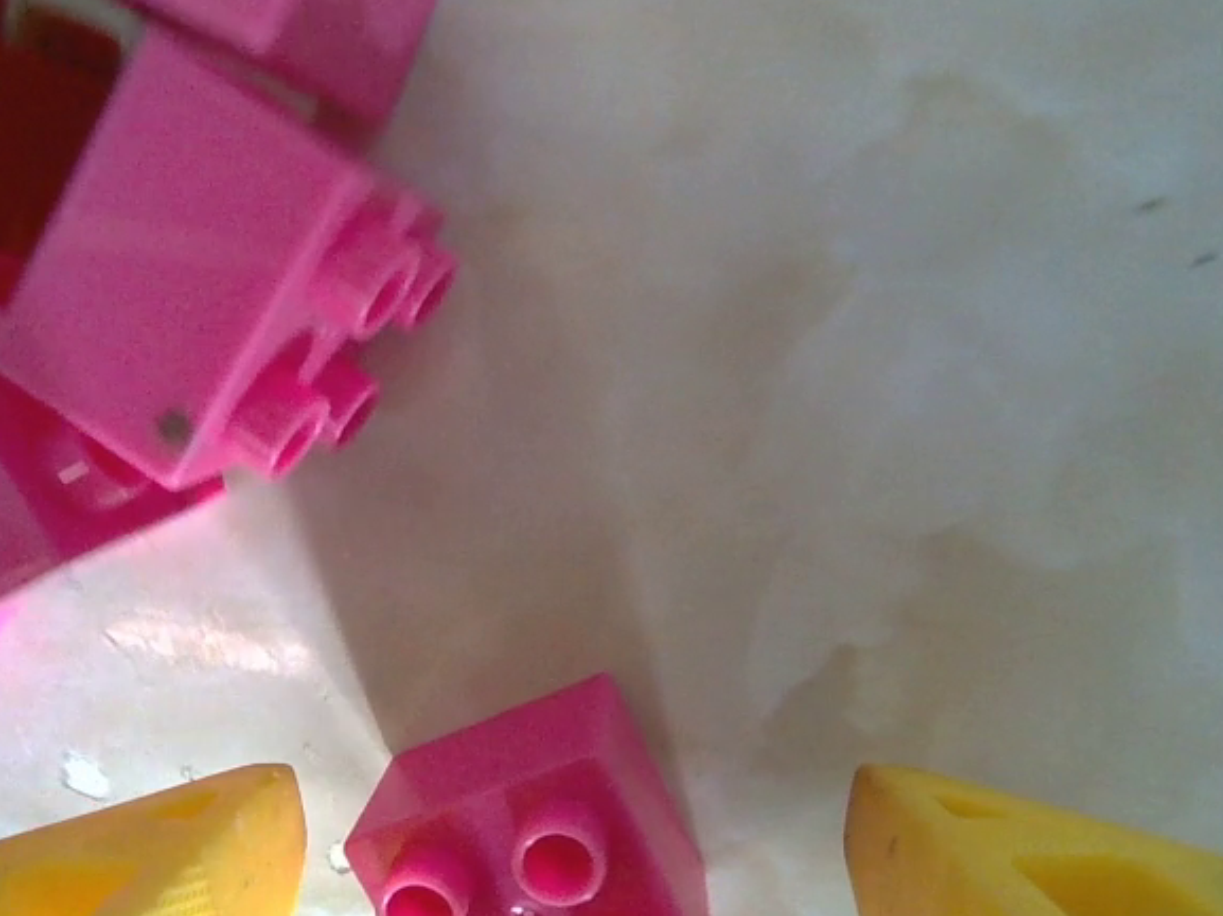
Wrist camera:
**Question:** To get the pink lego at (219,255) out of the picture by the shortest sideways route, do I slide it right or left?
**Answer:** Left

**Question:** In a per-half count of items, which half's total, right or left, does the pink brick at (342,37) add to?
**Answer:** Left

